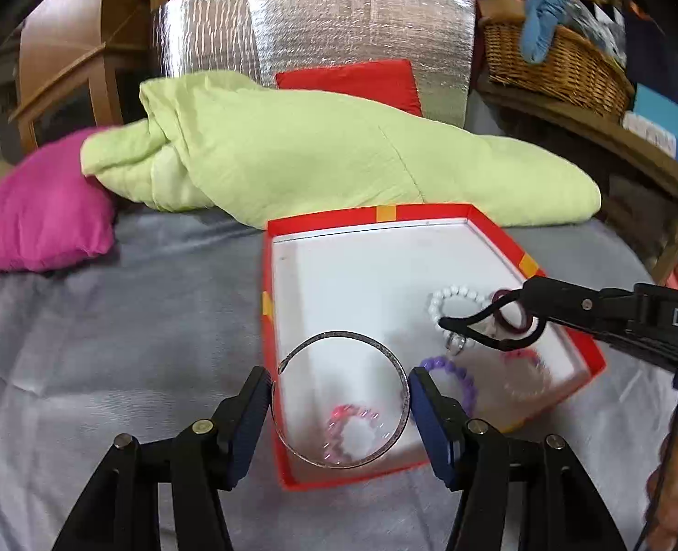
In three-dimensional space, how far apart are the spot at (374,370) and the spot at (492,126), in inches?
My estimate is 43 in.
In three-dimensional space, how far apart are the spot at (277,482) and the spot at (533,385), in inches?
My estimate is 8 in.
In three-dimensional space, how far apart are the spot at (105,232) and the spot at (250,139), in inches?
My estimate is 9 in.
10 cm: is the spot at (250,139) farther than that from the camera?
Yes
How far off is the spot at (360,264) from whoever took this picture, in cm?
Looks like 29 cm.
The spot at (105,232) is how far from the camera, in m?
0.28 m from the camera.
